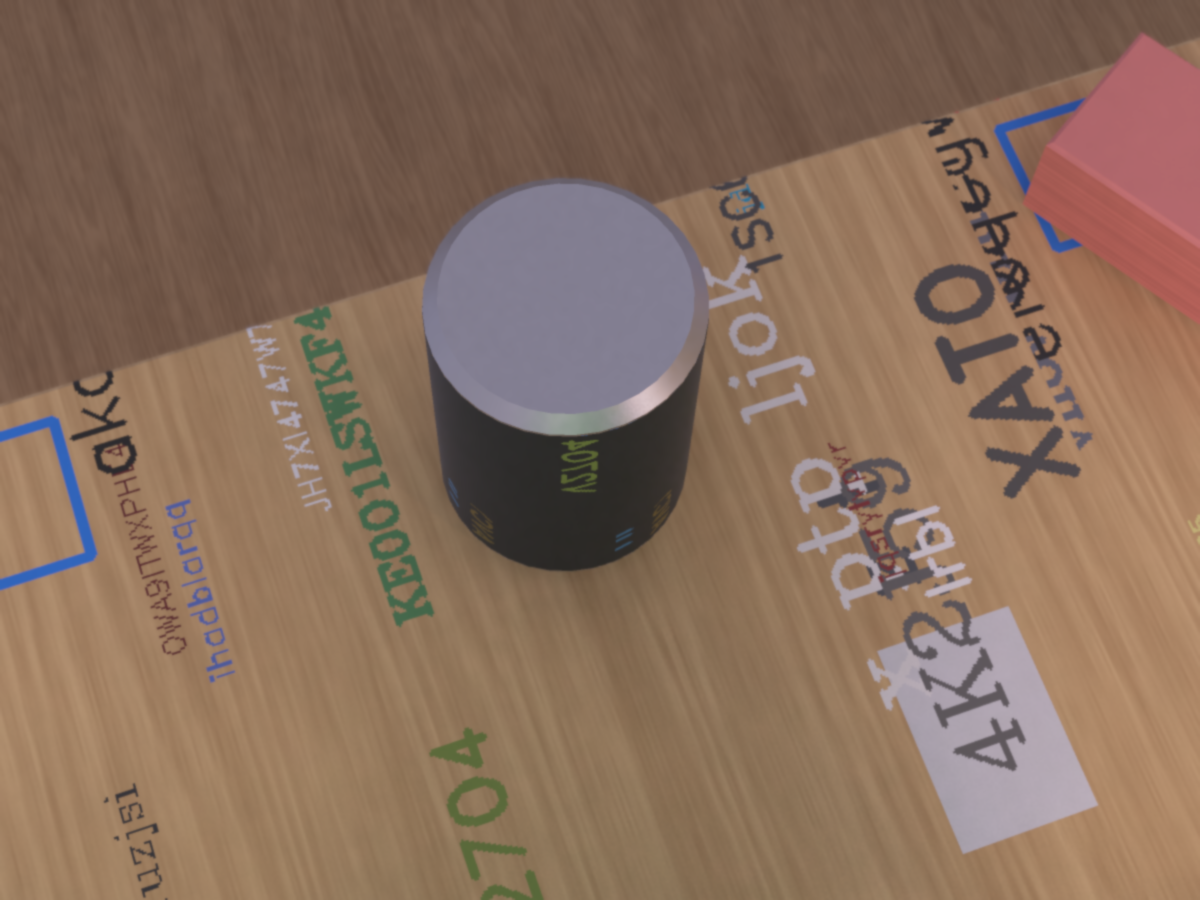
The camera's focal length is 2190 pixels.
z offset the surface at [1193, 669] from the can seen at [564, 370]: 0.09 meters
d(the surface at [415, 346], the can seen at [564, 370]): 0.13 meters
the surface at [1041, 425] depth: 0.67 meters
